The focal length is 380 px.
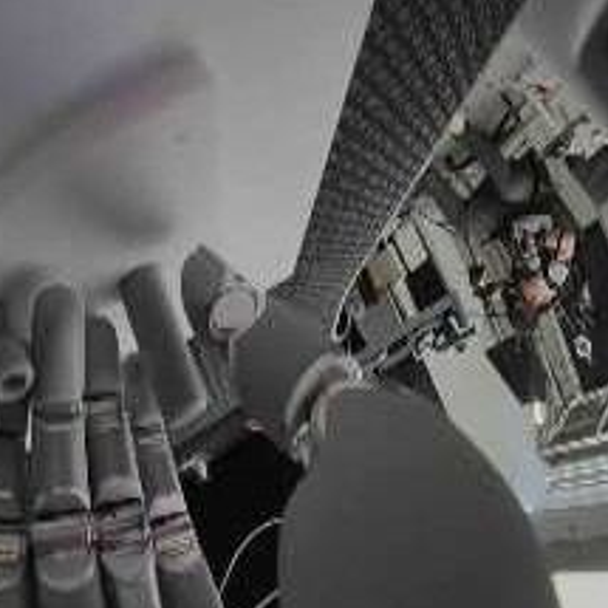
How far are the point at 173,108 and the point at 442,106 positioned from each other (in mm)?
144

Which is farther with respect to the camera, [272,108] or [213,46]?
[272,108]

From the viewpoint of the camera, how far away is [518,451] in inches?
123.95

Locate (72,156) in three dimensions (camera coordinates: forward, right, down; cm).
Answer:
(7.5, -5.0, -3.0)

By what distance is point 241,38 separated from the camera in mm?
85

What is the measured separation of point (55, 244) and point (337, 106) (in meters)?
0.100

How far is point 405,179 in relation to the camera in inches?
9.53

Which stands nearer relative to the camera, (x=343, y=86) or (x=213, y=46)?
(x=213, y=46)

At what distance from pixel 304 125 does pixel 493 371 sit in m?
3.475

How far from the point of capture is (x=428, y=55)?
140mm

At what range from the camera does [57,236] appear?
0.089 m

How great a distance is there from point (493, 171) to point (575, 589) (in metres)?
2.492

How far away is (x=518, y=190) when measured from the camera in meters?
2.097

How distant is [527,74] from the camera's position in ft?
6.676

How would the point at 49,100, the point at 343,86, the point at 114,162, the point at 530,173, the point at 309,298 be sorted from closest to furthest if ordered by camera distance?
the point at 49,100, the point at 114,162, the point at 343,86, the point at 309,298, the point at 530,173

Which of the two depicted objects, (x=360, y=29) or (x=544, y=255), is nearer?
(x=360, y=29)

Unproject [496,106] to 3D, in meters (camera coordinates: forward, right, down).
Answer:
(2.132, 1.150, -0.995)

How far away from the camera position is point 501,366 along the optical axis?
2936 mm

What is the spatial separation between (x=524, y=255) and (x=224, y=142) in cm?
273.9

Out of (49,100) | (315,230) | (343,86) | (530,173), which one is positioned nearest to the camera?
(49,100)

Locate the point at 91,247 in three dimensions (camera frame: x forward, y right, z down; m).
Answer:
(0.103, -0.062, -0.016)

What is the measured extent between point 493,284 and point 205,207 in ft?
8.967

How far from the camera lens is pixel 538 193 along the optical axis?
2253 mm
